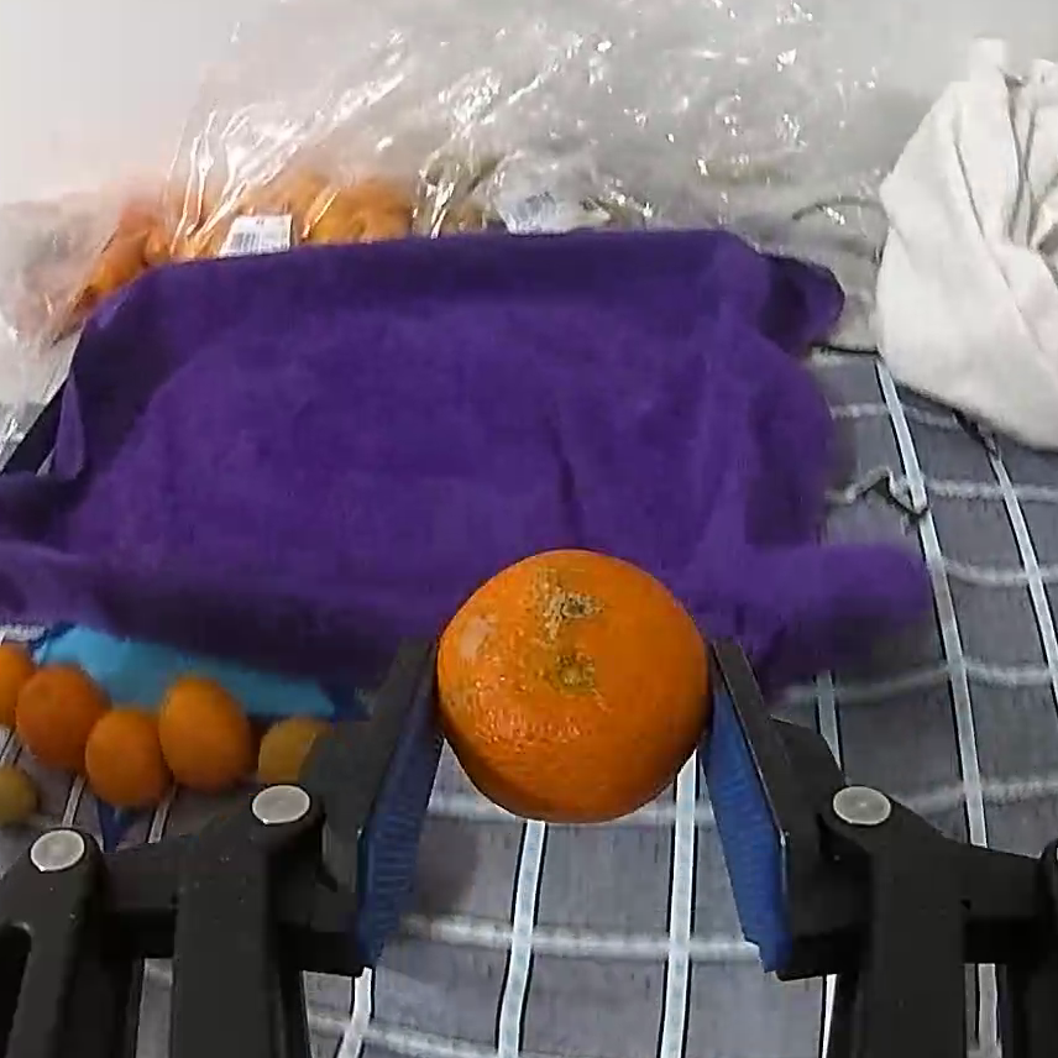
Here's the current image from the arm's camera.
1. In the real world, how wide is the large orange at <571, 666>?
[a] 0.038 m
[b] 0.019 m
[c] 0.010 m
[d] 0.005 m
[a]
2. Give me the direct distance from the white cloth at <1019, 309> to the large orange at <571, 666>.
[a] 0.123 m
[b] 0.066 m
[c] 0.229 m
[c]
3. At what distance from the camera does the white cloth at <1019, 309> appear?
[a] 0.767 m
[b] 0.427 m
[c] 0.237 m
[c]
